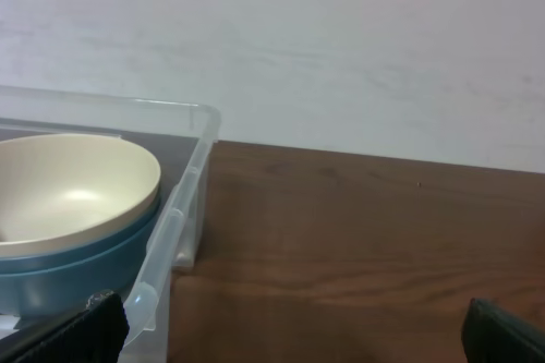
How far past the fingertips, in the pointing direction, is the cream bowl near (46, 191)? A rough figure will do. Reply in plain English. Looking down the gripper's axis, the fingertips are behind the cream bowl near (46, 191) by 8 inches.
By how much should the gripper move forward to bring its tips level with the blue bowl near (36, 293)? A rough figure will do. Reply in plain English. Along the tool axis, the blue bowl near (36, 293) sits beyond the tool tip by 4 inches.
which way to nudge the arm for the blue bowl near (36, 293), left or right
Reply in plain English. Aligning the TCP with the blue bowl near (36, 293) requires a shift to the left.
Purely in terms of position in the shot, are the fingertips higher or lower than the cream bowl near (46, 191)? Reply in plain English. In the shot, the fingertips appear lower than the cream bowl near (46, 191).
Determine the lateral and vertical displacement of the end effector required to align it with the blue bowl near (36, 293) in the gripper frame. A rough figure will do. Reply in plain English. The alignment correction needed for the blue bowl near (36, 293) in the gripper's own frame is 6 inches left and 3 inches down.
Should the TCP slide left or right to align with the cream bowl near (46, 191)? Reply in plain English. Compared with the jaws, the cream bowl near (46, 191) is off to the left.
